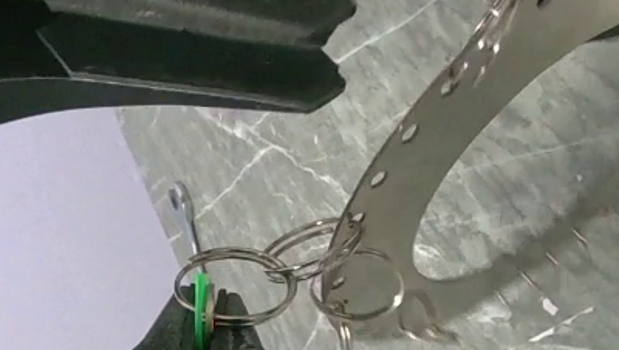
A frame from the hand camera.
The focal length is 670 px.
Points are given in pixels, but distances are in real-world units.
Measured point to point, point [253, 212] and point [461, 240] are 9 inches apart.
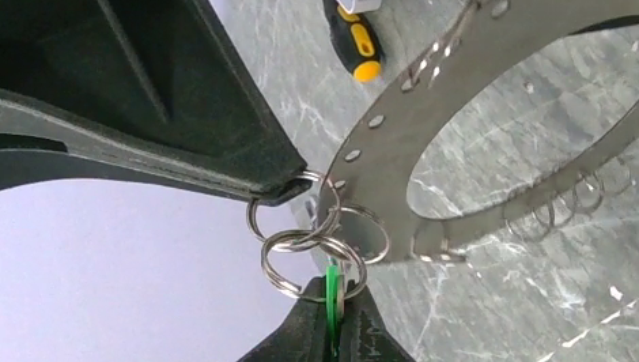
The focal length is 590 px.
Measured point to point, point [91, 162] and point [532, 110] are 9 inches apart.
